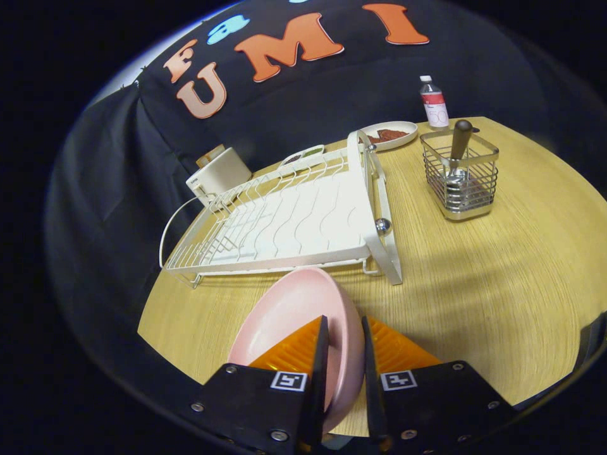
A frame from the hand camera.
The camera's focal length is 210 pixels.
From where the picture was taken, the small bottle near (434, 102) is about 32.9 cm away.
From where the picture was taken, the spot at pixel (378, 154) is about 41.6 cm away.
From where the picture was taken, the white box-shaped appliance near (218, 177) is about 56.2 cm away.
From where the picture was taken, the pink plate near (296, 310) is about 19.2 cm away.
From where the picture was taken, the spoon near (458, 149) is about 12.2 cm away.
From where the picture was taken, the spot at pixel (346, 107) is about 57.3 cm away.
